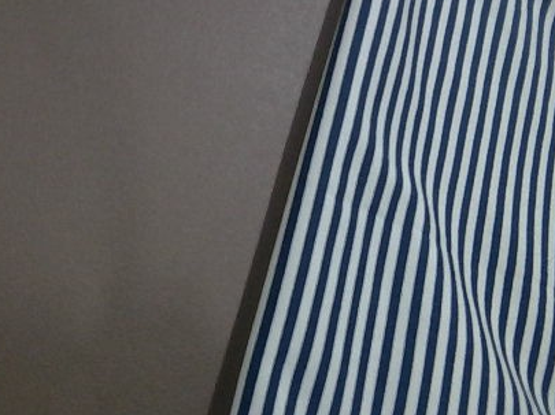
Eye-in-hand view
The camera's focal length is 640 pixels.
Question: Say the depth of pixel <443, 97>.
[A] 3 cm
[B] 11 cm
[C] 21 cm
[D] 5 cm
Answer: C

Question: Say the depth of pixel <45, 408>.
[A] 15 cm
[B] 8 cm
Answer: A

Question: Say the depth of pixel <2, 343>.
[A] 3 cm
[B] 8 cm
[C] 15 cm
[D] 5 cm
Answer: C

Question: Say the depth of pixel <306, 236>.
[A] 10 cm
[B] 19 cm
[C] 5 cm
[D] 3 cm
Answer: B

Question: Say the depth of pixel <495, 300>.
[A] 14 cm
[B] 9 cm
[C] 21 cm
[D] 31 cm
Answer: C

